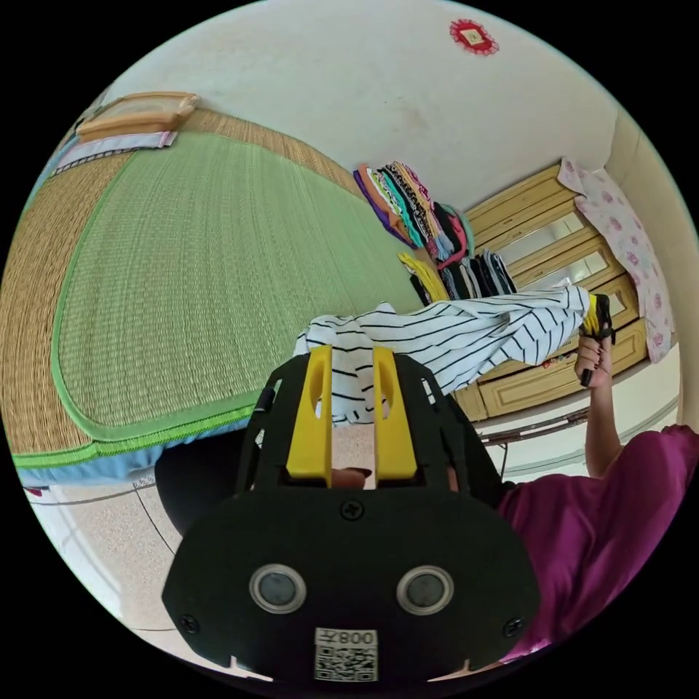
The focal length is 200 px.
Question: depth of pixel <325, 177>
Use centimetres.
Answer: About 90.9 cm from the camera.

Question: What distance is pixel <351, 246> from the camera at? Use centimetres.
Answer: 76.0 cm from the camera.

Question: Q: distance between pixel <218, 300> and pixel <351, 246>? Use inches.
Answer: Looks like 23.7 in.

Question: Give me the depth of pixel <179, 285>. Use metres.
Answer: About 0.281 m.

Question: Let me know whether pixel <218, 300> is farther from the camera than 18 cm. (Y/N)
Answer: Y

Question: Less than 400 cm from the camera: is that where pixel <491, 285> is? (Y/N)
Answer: Y

